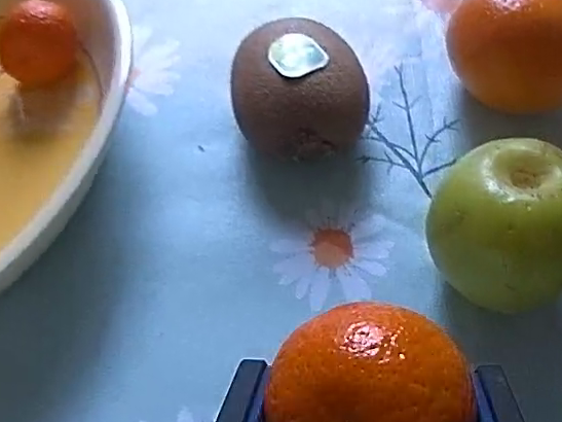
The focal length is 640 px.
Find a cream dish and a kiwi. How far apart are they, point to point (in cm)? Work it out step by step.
Cream dish: pixel (90, 167), depth ~ 18.8 cm
Kiwi: pixel (301, 90), depth ~ 20.9 cm
Difference in the image plane ~ 7.1 cm
Depth difference = 20.9 - 18.8 = 2.1 cm
Straight-line distance = sqrt(difference in the image plane**2 + depth difference**2) = sqrt(7.1**2 + 2.1**2) = 7.4 cm
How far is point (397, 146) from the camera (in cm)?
24.1
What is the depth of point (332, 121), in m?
0.213
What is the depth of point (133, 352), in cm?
19.3
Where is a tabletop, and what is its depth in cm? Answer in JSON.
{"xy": [132, 311], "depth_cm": 20.0}
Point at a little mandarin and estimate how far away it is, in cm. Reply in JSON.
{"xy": [36, 40], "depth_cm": 22.1}
